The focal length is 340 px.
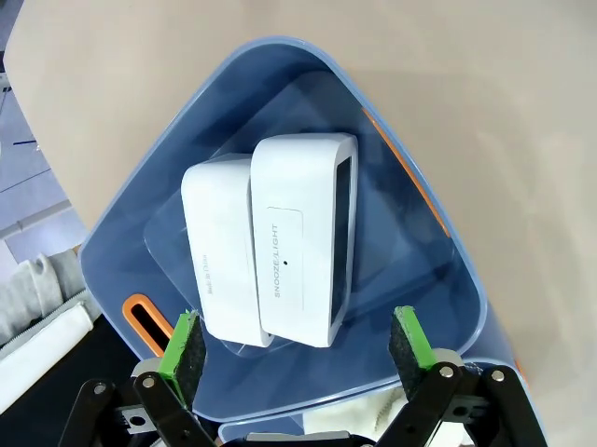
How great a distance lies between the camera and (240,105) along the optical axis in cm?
21.1

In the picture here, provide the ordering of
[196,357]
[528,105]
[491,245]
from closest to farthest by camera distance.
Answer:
[196,357] < [528,105] < [491,245]

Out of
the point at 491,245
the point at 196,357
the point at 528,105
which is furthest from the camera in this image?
the point at 491,245

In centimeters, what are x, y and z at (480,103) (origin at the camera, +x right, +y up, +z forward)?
(12.7, 8.7, 20.0)

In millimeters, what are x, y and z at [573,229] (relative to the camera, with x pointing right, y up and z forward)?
(217, -1, 204)

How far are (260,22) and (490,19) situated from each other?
6.70 inches

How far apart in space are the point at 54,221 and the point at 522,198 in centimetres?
215.0

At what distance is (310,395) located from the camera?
8.82 inches

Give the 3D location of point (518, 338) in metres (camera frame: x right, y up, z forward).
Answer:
(0.200, -0.100, 0.250)

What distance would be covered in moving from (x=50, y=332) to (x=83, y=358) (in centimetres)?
5.7

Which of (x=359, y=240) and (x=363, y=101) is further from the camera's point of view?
(x=359, y=240)

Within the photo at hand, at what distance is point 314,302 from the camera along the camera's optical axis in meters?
0.20

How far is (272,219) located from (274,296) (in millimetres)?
51

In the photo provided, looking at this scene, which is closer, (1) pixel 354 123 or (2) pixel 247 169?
(2) pixel 247 169

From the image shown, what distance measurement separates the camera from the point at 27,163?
1566 mm

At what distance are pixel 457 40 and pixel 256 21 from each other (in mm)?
150

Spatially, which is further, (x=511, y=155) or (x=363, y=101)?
(x=511, y=155)

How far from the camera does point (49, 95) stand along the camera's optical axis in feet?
1.07

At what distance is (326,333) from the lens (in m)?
0.21

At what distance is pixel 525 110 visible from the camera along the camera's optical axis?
190 mm

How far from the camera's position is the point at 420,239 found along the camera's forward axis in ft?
0.79

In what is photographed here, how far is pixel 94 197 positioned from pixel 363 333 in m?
0.33

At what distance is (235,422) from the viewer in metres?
0.26
